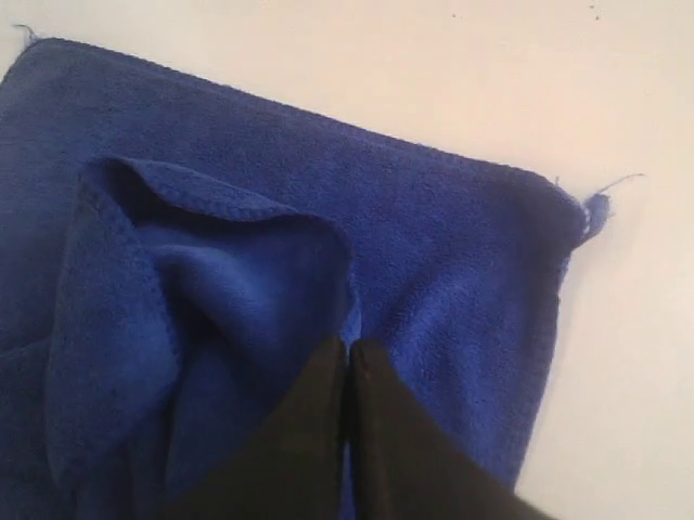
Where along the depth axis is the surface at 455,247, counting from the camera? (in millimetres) ~210 millimetres.
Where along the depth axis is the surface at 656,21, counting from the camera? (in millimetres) ~243 millimetres.
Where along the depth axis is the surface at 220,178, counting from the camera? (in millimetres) ~236 millimetres.
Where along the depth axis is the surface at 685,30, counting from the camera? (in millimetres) ~240 millimetres.
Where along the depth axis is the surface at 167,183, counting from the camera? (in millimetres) ~189 millimetres.
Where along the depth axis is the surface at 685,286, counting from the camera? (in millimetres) ~200 millimetres.
